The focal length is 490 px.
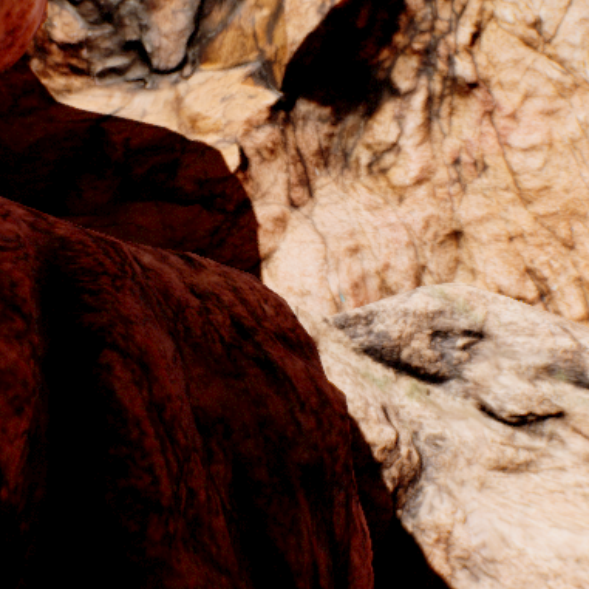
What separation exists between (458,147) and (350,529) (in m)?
11.7

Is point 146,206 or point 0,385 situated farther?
point 146,206

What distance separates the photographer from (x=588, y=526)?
7282mm

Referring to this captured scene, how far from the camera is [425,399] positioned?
343 inches

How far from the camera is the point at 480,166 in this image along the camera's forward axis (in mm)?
13637

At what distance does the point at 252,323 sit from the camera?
15.8 feet

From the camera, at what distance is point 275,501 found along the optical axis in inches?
148

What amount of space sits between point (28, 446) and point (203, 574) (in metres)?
1.32

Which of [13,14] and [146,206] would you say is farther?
[146,206]

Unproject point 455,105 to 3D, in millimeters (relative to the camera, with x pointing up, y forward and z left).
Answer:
(5115, 13720, -4257)

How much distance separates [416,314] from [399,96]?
309 inches

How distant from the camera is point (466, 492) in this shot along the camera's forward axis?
8137mm

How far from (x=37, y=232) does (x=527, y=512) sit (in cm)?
751

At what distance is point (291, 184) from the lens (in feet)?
39.7

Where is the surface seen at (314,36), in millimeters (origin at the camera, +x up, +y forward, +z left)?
(6561, 12401, -459)

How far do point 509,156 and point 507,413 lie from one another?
27.1 feet

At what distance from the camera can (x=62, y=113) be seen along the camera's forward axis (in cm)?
1138

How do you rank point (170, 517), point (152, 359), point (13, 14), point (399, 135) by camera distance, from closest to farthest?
point (170, 517) < point (152, 359) < point (13, 14) < point (399, 135)

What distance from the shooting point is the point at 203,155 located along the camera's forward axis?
10.7 m

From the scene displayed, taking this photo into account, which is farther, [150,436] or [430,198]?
[430,198]

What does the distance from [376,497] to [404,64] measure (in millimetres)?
11152

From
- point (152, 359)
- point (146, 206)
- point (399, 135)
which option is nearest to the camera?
point (152, 359)

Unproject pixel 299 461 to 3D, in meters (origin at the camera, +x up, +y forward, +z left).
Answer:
(-1.30, 3.96, -0.01)
